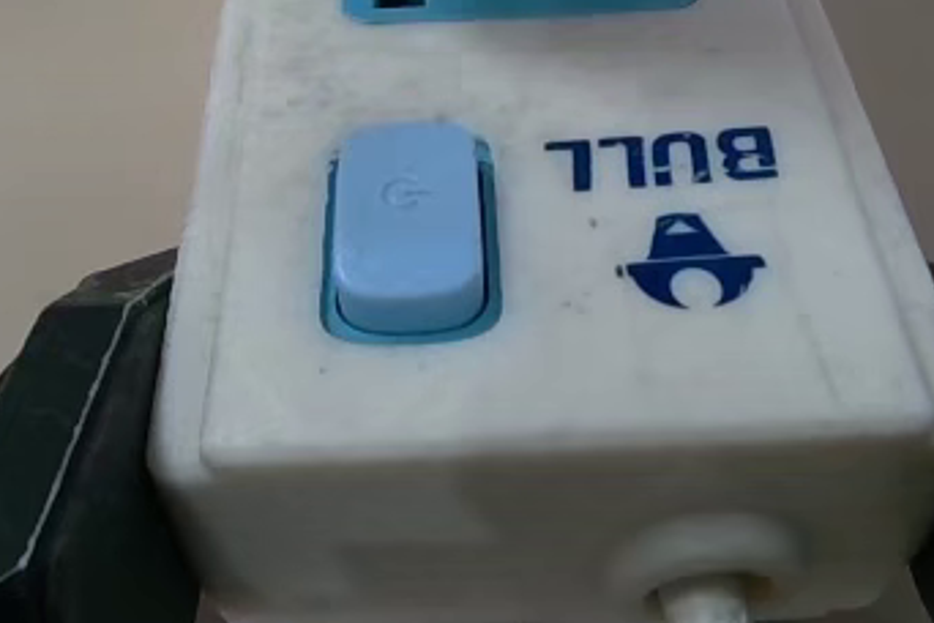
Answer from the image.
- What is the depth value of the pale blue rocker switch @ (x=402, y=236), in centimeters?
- 8 centimeters
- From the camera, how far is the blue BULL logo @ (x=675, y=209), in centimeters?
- 8 centimeters
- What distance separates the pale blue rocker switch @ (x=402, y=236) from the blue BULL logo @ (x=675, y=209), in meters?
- 0.02 meters
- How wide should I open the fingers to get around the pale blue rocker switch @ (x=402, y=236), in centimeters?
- 1 centimeter
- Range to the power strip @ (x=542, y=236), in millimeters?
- 78 millimeters
